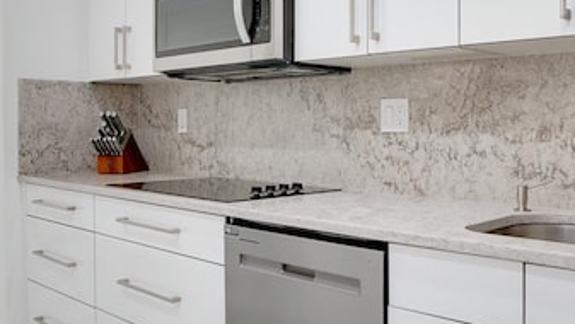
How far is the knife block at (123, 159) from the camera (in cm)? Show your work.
Endpoints: (98, 173), (141, 150)
True size ≈ 24.4 cm
Apparent size = √((141 - 98)² + (173 - 150)²) = 49 px
Focal length ≈ 630 px
Distance = focal length × true size / apparent size = 630 × 24.4 / 49 = 313.7 cm
